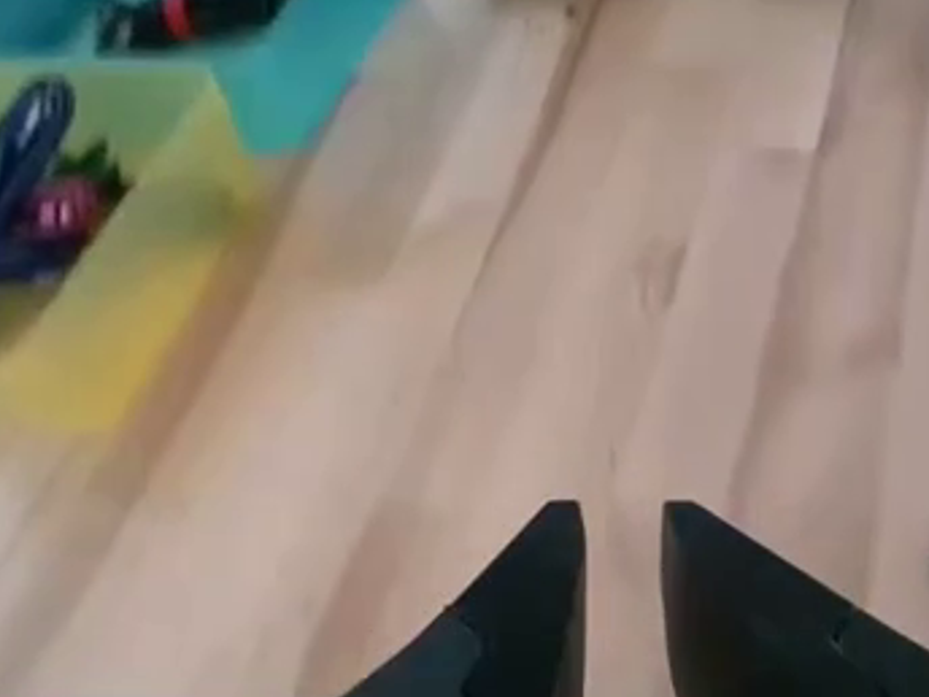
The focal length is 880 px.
Compared with the jaws, is the yellow bin located at (74, 336) on the left or the right?
Hmm, left.
I need the approach-axis distance from the fingertips to the yellow bin located at (74, 336).
About 25.7 centimeters.
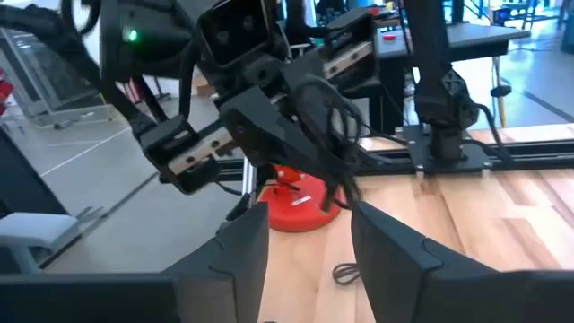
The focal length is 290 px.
I need the approach-axis distance from the fingertips to the red stand located at (298, 215).
About 31.6 centimeters.
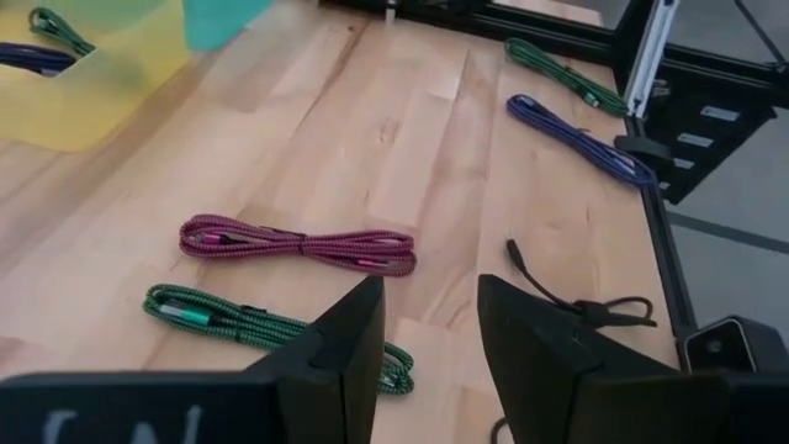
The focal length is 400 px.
I need the approach-axis distance from the fingertips to the yellow bin located at (62, 111).
About 20.9 centimeters.
